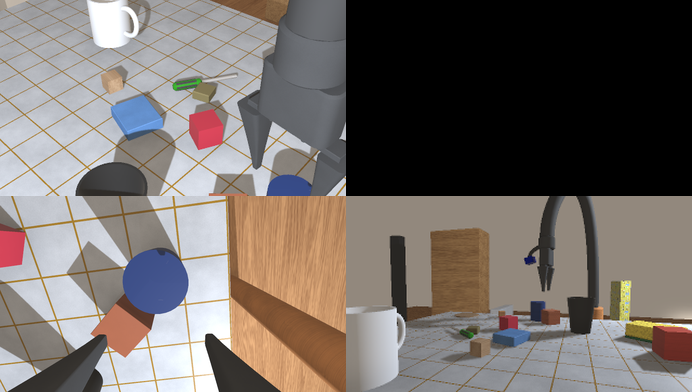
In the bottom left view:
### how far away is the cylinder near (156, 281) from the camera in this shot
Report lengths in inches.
5.3 inches.

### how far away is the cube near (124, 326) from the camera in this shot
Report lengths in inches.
6.6 inches.

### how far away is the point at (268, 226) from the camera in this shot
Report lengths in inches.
30.5 inches.

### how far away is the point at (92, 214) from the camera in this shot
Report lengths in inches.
7.1 inches.

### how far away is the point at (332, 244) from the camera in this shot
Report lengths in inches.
31.5 inches.

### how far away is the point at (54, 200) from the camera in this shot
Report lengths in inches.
6.9 inches.

